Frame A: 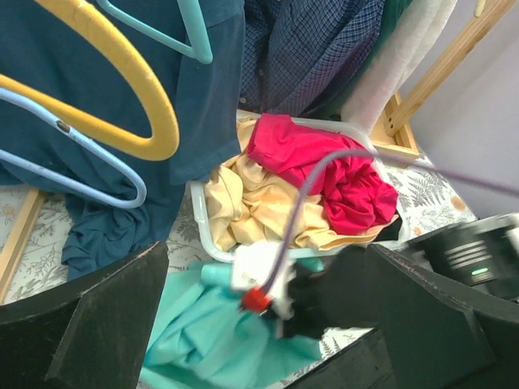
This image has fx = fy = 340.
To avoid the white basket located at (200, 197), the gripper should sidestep right.
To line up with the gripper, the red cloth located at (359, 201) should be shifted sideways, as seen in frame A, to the left.
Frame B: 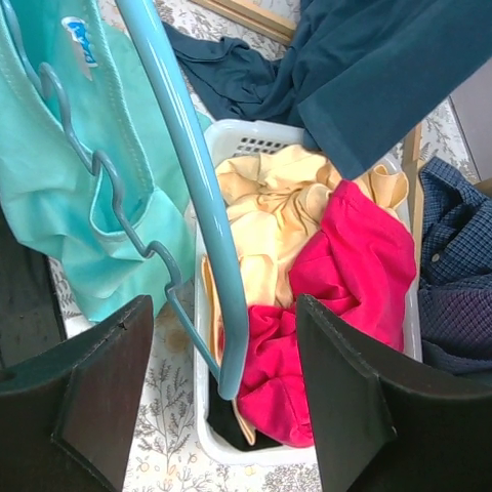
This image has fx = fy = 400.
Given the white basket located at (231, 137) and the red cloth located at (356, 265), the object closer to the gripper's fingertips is the red cloth.
